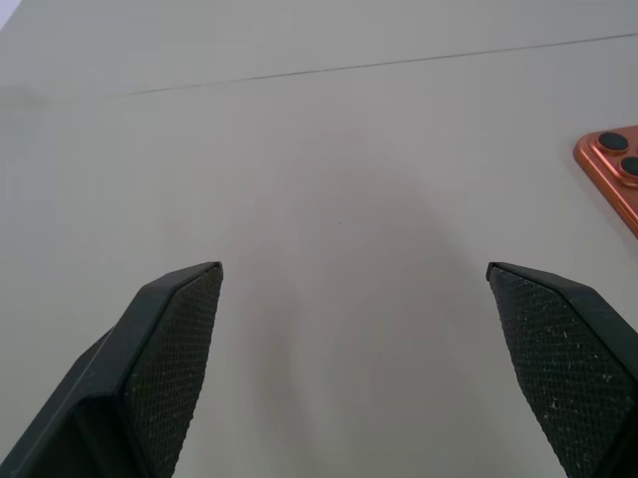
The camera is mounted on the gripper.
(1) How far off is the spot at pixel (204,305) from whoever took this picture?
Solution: 8.9 cm from the camera.
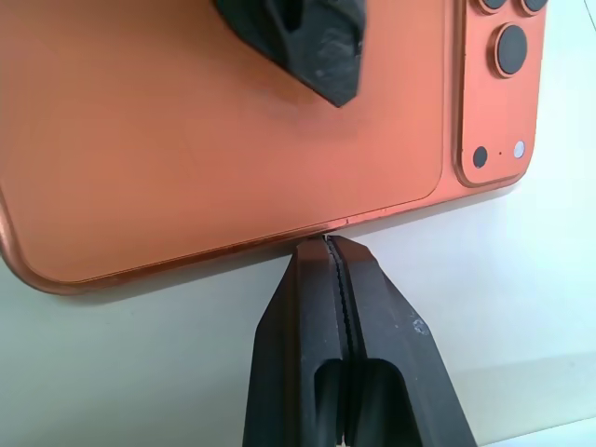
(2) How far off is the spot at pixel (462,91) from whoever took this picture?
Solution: 10.7 cm from the camera.
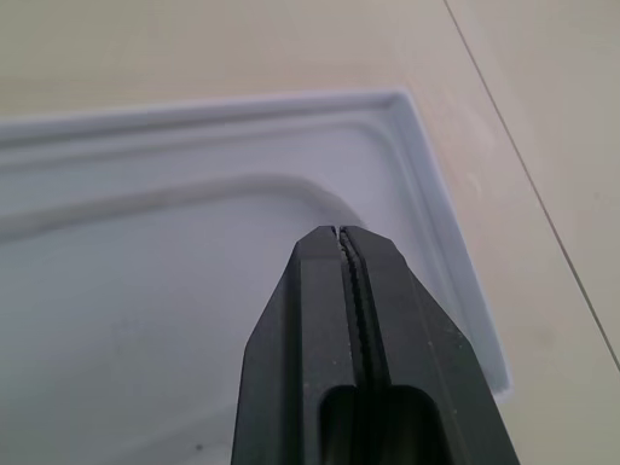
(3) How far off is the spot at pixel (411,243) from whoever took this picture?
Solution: 15.4 cm from the camera.
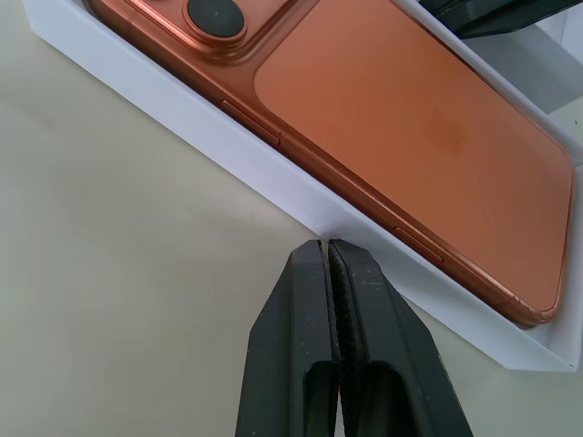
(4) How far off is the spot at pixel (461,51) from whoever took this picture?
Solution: 12.4 cm from the camera.
